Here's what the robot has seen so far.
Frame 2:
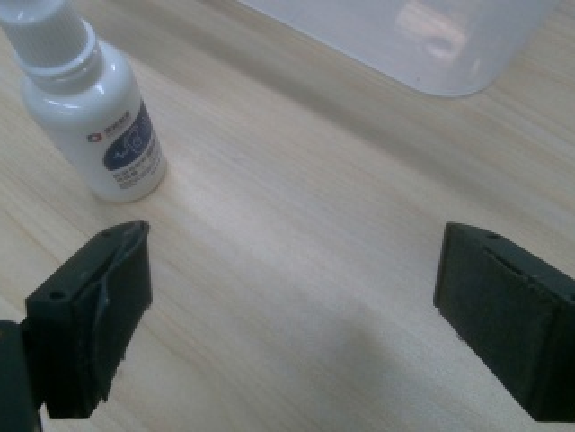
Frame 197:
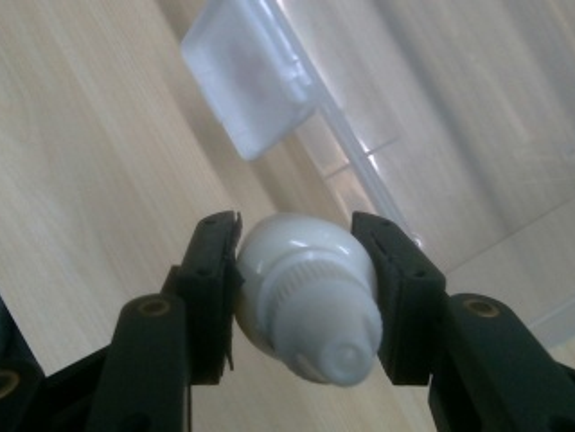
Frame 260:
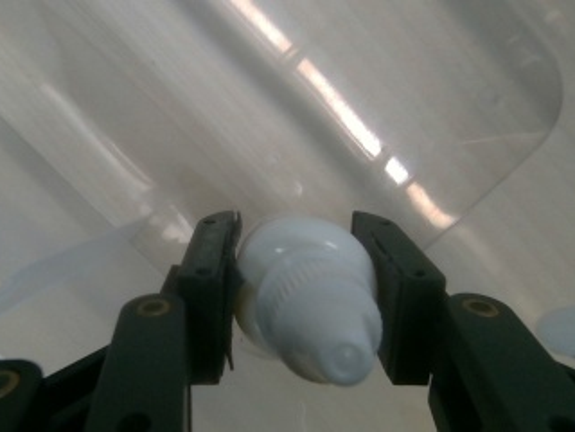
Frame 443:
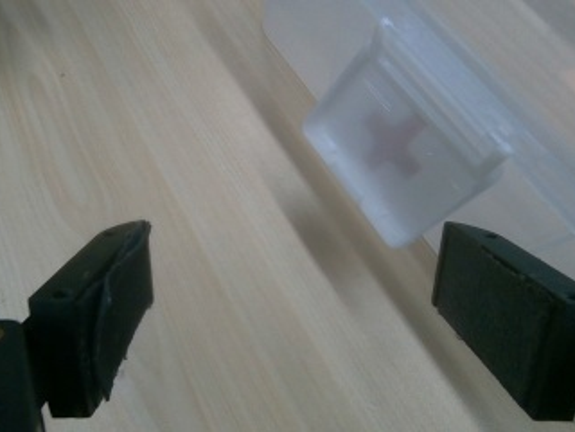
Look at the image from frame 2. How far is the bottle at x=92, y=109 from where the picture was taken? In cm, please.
About 9.7 centimeters.
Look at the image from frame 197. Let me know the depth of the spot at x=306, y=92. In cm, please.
About 15.1 centimeters.
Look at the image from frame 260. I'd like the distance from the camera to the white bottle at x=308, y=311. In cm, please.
About 6.8 centimeters.
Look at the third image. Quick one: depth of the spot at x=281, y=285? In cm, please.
About 7.5 centimeters.
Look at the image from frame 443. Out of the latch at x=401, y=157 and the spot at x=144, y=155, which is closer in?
The latch at x=401, y=157.
